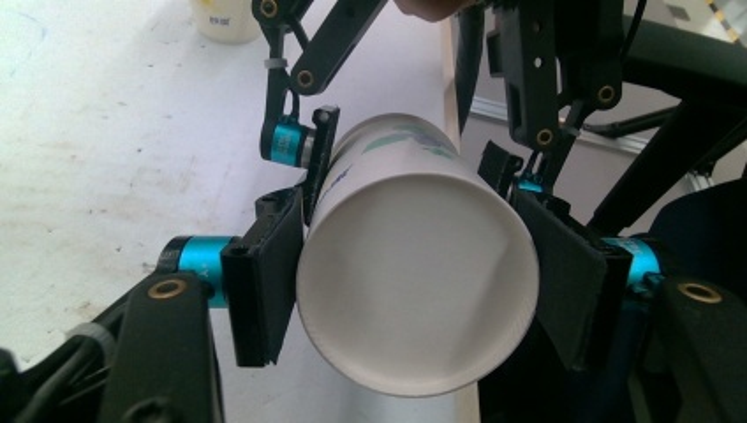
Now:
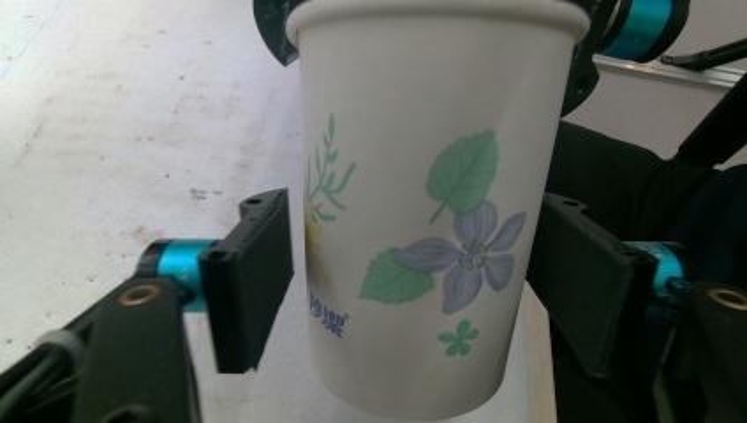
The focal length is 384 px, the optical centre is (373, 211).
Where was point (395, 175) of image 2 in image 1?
[333, 295]
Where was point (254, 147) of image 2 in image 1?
[208, 221]
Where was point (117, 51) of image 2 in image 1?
[73, 121]
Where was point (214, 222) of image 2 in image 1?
hidden
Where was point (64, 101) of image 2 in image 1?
[12, 169]
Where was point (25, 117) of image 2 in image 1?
out of view
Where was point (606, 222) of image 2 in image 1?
hidden
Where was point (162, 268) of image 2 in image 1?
on the gripper
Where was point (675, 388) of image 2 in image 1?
on the gripper
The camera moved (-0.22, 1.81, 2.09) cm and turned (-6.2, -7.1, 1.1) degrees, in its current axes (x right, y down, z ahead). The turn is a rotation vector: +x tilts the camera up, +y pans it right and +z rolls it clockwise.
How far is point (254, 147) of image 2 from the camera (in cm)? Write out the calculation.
Same point in image 1: (208, 221)
Lens distortion: small
Corrected for the turn = (208, 221) rotated by (6.2, 7.1, -1.1) degrees = (261, 182)
Disparity in y = 182 - 147 = 35 px
Pixels from centre = 182 - 211 = -29 px
Depth = (focal length × move down - pixels from centre × move ahead) / disparity = (384 × 1.81 - (-29) × 2.09) / 35 = (695.04 - (-60.61)) / 35 = 755.65 / 35 = 21.6 cm
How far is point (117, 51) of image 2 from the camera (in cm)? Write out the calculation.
Same point in image 1: (73, 121)
Lens distortion: small
Corrected for the turn = (73, 121) rotated by (6.2, 7.1, -1.1) degrees = (134, 91)
Disparity in y = 91 - 51 = 40 px
Pixels from centre = 91 - 211 = -120 px
Depth = (focal length × move down - pixels from centre × move ahead) / disparity = (384 × 1.81 - (-120) × 2.09) / 40 = (695.04 - (-250.8)) / 40 = 945.84 / 40 = 23.6 cm
